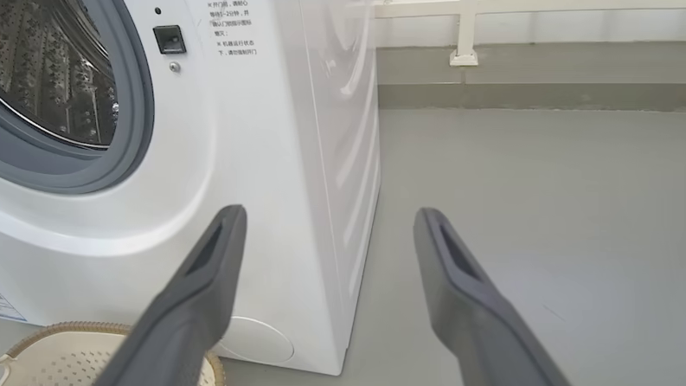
Query: Who's farther from the camera here, pixel (640, 297) or pixel (451, 127)?
[1] pixel (640, 297)
[2] pixel (451, 127)
Result: [2] pixel (451, 127)
Query: Who's farther from the camera here, pixel (456, 280) or pixel (16, 311)?
[1] pixel (456, 280)
[2] pixel (16, 311)
Result: [2] pixel (16, 311)
Query: Which is farther out, pixel (612, 299) or pixel (67, 29)?
[1] pixel (612, 299)
[2] pixel (67, 29)
Result: [1] pixel (612, 299)
